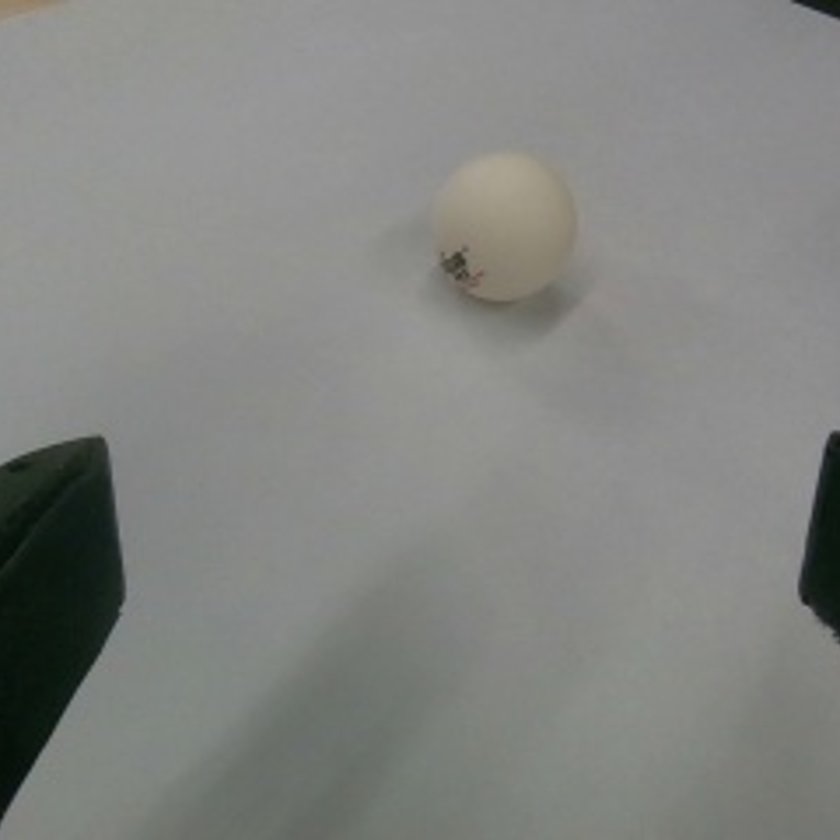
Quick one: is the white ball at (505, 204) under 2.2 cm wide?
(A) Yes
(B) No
B
